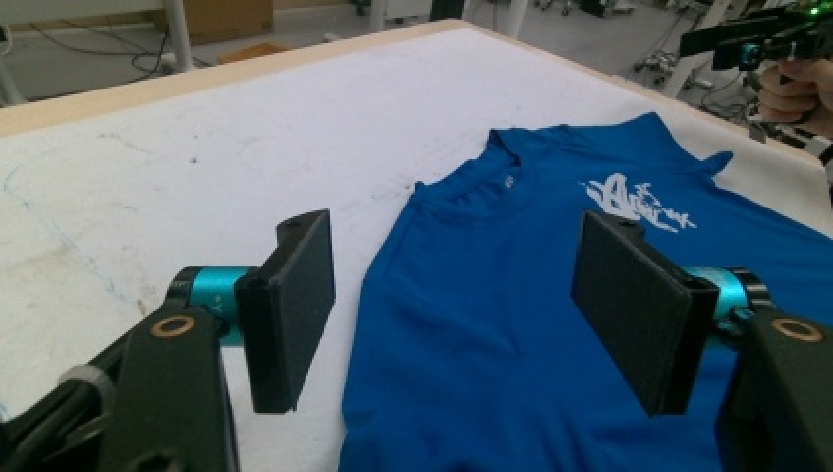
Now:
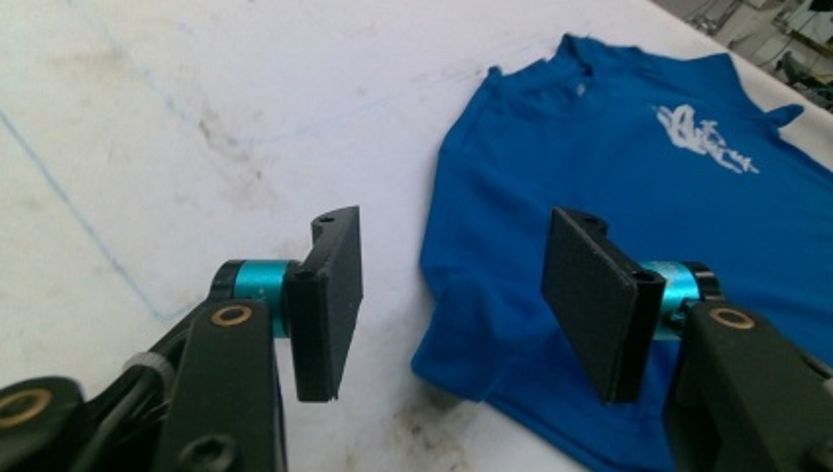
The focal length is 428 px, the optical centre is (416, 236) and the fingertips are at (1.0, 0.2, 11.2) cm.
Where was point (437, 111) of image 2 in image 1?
[366, 237]
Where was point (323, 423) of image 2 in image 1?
out of view
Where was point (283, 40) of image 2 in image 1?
[222, 197]
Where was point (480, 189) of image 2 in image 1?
[403, 316]
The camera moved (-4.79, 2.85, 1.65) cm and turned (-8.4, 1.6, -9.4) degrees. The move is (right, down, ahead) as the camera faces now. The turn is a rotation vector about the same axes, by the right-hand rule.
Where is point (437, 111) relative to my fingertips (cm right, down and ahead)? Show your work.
In image 1: (366, 237)
Lens distortion: small
With the camera's turn undone = (366, 237) rotated by (8.4, -1.6, 9.4) degrees = (359, 165)
Shift in x = 359 − 437 = -78 px
Pixels from centre = 359 − 416 = -57 px
Depth = (focal length × move right − pixels from centre × move ahead) / shift = (428 × (-4.79) − (-57) × 1.65) / (-78) = (-2050.12 − (-94.05)) / (-78) = -1956.07 / (-78) = 25.1 cm
Right of the camera = (x − centre x) × depth / focal length = (437 − 416) × 25.1 / 428 = 1.2 cm
Down from the camera = (y − centre y) × depth / focal length = (111 − 236) × 25.1 / 428 = -7.3 cm
Offset = (right, down, depth) − fingertips = (1.2, -7.3, 25.1) − (1.0, 0.2, 11.2) = (0.2, -7.5, 13.9) cm
Would closing now pinch that exact spot? no
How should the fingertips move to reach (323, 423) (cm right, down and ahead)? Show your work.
In image 1: out of view, so can't triangulate
Estimated depth ≈ 12.7 cm
Right of the camera = (x − centre x) × depth / focal length = (323 − 416) × 12.7 / 428 = -2.8 cm
Down from the camera = (y − centre y) × depth / focal length = (423 − 236) × 12.7 / 428 = 5.5 cm
Offset = (right, down, depth) − fingertips = (-2.8, 5.5, 12.7) − (1.0, 0.2, 11.2) = (-3.8, 5.3, 1.5) cm
Would closing now pinch that exact spot? no
